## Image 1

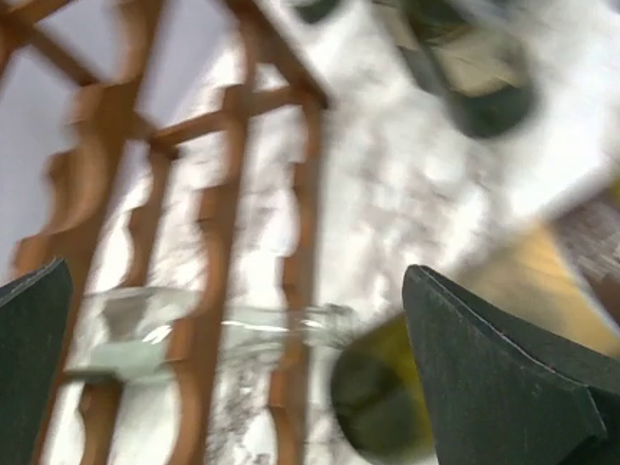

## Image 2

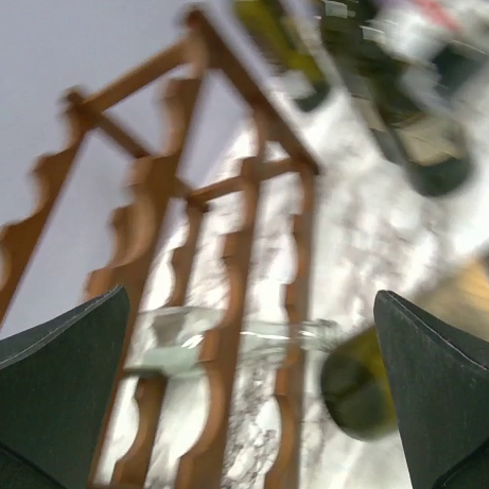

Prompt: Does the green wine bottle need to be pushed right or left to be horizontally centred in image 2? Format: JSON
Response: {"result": "left"}

